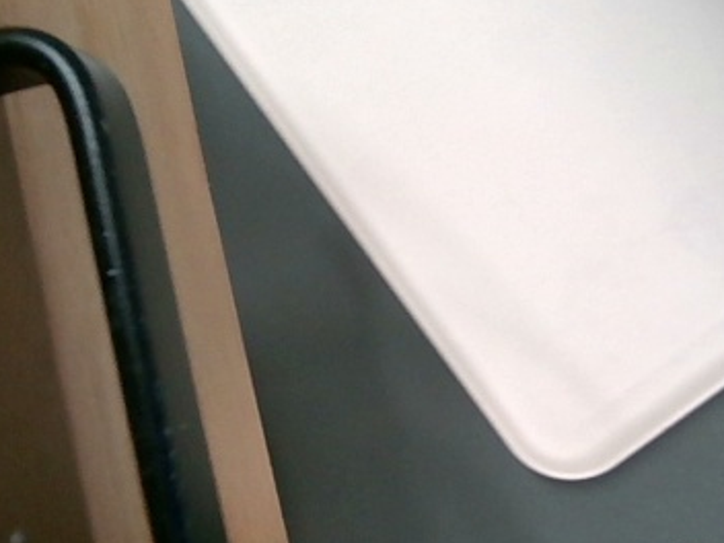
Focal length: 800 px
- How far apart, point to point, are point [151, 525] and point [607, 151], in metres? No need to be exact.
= 0.31
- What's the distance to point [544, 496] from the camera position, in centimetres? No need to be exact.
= 38
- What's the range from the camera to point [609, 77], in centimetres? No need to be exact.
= 38
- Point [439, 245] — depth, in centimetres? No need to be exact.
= 40
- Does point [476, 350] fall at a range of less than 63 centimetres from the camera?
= yep
